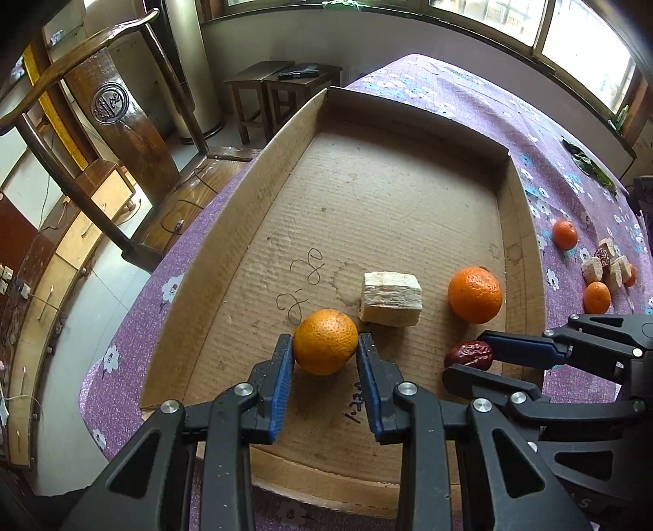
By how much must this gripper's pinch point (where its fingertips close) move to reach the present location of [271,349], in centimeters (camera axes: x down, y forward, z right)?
(0.7, 0.4, -3.1)

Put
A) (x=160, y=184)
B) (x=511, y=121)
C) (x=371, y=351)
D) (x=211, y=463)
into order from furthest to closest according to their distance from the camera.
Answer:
(x=160, y=184) → (x=511, y=121) → (x=371, y=351) → (x=211, y=463)

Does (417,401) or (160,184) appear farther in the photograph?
(160,184)

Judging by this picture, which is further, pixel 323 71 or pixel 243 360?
pixel 323 71

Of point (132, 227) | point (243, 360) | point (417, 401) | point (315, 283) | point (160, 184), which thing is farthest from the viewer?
point (132, 227)

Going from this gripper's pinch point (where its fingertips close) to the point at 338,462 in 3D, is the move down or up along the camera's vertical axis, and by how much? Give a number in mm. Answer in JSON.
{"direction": "down", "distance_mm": 69}

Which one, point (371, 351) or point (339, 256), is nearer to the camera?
point (371, 351)

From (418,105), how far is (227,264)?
334 millimetres

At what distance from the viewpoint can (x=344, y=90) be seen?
19.9 centimetres

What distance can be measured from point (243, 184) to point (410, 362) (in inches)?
5.73

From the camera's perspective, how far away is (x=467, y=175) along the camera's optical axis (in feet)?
0.688

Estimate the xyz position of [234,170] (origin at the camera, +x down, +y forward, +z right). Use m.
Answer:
(-0.280, 0.594, -0.242)

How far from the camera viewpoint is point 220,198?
7.55 inches

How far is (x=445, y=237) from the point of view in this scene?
0.174 metres

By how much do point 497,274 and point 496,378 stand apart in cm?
10.9

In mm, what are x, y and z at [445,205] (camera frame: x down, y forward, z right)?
(-59, 188, 100)

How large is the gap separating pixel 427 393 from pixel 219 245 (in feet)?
0.411

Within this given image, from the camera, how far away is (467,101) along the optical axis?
30.7 centimetres

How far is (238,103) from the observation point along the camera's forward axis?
3.713ft

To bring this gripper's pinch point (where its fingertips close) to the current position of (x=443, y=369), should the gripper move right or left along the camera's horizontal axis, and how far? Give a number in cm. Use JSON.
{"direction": "right", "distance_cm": 7.2}

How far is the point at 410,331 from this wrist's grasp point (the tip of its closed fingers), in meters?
0.052

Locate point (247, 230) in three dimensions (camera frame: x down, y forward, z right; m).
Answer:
(-0.029, 0.157, -0.052)

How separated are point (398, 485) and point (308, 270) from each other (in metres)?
0.145

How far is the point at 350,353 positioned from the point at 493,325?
115 millimetres

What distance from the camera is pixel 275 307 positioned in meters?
0.145

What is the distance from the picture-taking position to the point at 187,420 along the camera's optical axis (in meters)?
0.065

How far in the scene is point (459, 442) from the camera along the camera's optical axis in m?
0.063
